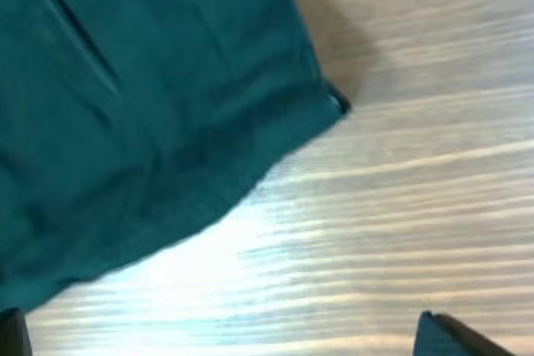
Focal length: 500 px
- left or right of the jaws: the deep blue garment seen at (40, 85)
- Left.
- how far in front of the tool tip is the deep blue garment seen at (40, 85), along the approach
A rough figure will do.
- 157mm.
